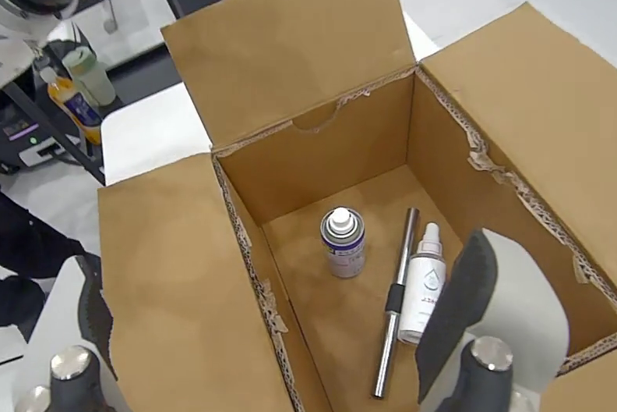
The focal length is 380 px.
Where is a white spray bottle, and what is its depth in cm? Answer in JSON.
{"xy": [427, 269], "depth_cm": 40.1}
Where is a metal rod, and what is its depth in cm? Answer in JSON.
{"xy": [392, 312], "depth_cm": 40.9}
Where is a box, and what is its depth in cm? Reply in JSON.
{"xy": [243, 352], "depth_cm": 28.1}
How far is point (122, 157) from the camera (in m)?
0.625
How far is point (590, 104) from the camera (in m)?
0.308
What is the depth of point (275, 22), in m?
0.368
